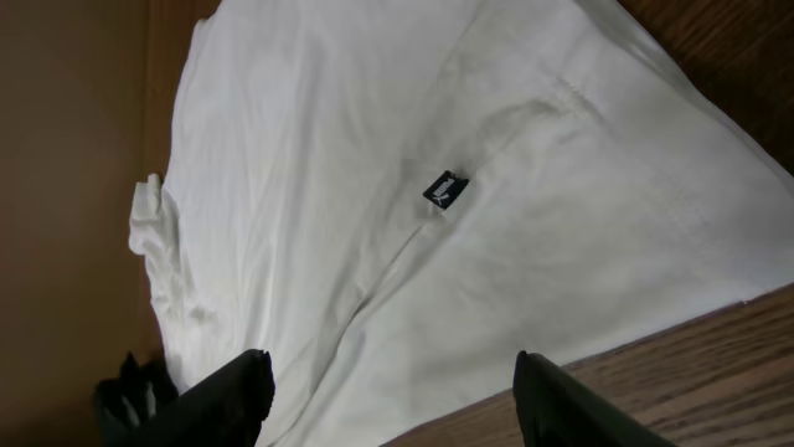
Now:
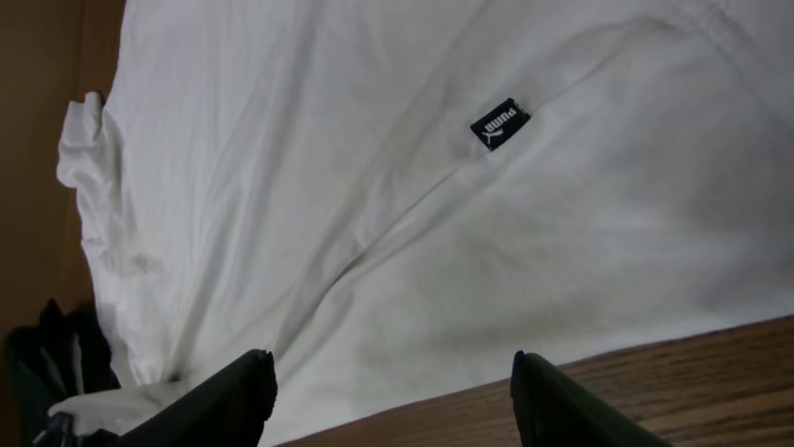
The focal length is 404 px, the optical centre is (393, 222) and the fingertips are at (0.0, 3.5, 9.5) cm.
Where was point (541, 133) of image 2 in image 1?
[479, 193]
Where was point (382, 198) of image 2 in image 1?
[371, 252]
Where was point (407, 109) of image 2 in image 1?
[381, 180]
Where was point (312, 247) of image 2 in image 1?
[325, 297]
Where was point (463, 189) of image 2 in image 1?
[430, 241]
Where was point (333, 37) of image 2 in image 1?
[326, 124]
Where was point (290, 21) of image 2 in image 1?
[293, 111]
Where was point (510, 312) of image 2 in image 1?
[482, 338]
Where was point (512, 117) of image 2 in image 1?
[453, 184]
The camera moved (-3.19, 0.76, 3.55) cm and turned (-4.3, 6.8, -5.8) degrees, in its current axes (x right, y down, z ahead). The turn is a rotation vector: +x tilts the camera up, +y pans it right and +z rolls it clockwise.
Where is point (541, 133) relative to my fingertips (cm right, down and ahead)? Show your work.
In image 1: (479, 193)
Lens distortion: small
Without the rotation = (479, 193) rotated by (4.3, -6.8, 5.8) degrees = (434, 170)
Shift in x = 434 - 541 = -107 px
Pixels from centre = 434 - 393 = 41 px
Depth = (focal length × move right - pixels from centre × move ahead) / shift = (404 × (-3.19) - 41 × 3.55) / (-107) = (-1288.76 - 145.55) / (-107) = -1434.31 / (-107) = 13.4 cm
Right of the camera = (x - centre x) × depth / focal length = (541 - 393) × 13.4 / 404 = 4.9 cm
Down from the camera = (y - centre y) × depth / focal length = (133 - 222) × 13.4 / 404 = -3.0 cm
Offset = (right, down, depth) - fingertips = (4.9, -3.0, 13.4) - (0.0, 3.5, 9.5) = (4.9, -6.5, 3.9) cm
Between the fingers? no
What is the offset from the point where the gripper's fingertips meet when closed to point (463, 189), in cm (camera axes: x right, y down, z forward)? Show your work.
In image 1: (430, 241)
Lens distortion: small
Without the rotation = (430, 241) rotated by (4.3, -6.8, 5.8) degrees = (381, 212)
Shift in x = 381 - 463 = -82 px
Pixels from centre = 381 - 393 = -12 px
Depth = (focal length × move right - pixels from centre × move ahead) / shift = (404 × (-3.19) - (-12) × 3.55) / (-82) = (-1288.76 - (-42.6)) / (-82) = -1246.16 / (-82) = 15.2 cm
Right of the camera = (x - centre x) × depth / focal length = (463 - 393) × 15.2 / 404 = 2.6 cm
Down from the camera = (y - centre y) × depth / focal length = (189 - 222) × 15.2 / 404 = -1.2 cm
Offset = (right, down, depth) - fingertips = (2.6, -1.2, 15.2) - (0.0, 3.5, 9.5) = (2.6, -4.7, 5.7) cm
Between the fingers? no
